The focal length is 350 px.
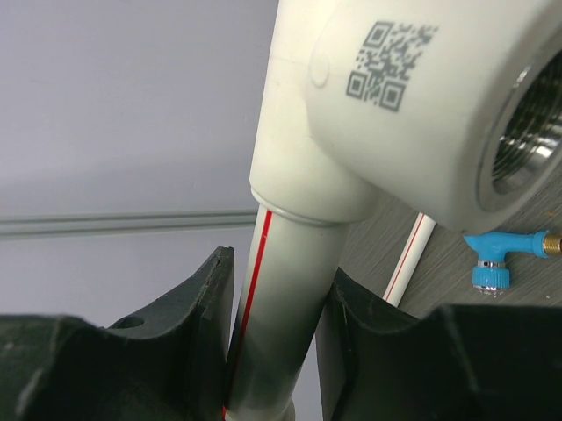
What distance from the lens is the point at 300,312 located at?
0.327ft

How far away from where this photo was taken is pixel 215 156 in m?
0.64

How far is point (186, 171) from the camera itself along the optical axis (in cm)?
64.3

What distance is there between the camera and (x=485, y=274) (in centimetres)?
38.8

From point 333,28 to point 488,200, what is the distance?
4.2 centimetres

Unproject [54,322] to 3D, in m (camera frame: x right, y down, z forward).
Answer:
(-0.023, 0.011, 0.034)

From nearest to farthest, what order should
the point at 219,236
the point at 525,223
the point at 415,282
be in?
the point at 525,223, the point at 415,282, the point at 219,236

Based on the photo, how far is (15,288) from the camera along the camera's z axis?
20.65 inches

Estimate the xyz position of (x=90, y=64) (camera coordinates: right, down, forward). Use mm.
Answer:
(-253, -196, 452)

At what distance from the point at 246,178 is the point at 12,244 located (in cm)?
42.2

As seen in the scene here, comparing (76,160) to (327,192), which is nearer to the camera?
(327,192)

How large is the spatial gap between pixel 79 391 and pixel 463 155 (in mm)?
59

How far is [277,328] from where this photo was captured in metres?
0.10

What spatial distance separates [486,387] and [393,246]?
1.766ft

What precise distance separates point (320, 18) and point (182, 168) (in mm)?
604

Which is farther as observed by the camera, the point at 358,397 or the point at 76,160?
the point at 76,160

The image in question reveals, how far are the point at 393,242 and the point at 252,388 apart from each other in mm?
472

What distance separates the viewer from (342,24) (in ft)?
0.19

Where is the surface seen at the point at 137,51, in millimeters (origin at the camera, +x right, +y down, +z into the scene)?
(-195, -217, 460)

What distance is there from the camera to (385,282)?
1.842 feet

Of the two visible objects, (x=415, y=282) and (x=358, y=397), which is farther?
(x=415, y=282)

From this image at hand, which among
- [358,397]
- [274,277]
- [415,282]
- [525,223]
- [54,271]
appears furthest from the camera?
[54,271]

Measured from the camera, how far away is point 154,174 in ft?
2.04
